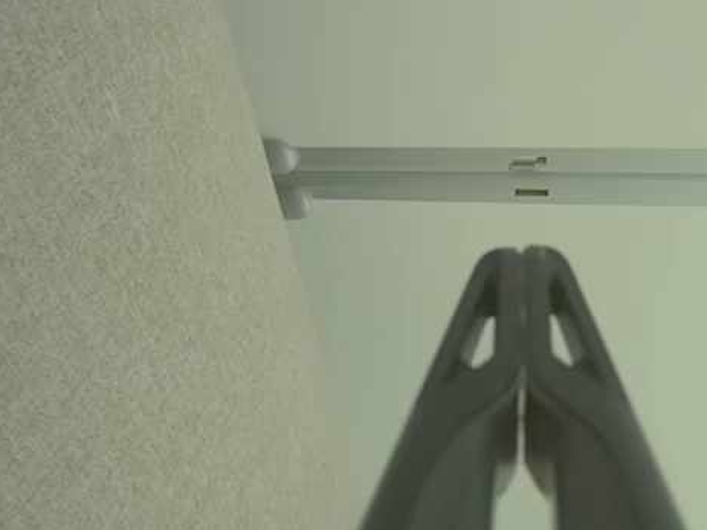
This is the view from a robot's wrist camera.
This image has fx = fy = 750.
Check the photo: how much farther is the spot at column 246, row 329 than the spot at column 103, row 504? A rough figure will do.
Along the optical axis, the spot at column 246, row 329 is offset behind the spot at column 103, row 504 by 113 millimeters.
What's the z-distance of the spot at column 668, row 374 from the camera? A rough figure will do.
The estimated depth of the spot at column 668, row 374 from the camera is 838 millimeters.
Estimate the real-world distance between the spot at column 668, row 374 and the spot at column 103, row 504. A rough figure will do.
The actual distance between the spot at column 668, row 374 and the spot at column 103, row 504 is close to 715 millimeters.
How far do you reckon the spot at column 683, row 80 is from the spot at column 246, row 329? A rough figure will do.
The vector from the spot at column 683, row 80 to the spot at column 246, row 329 has a length of 447 millimeters.
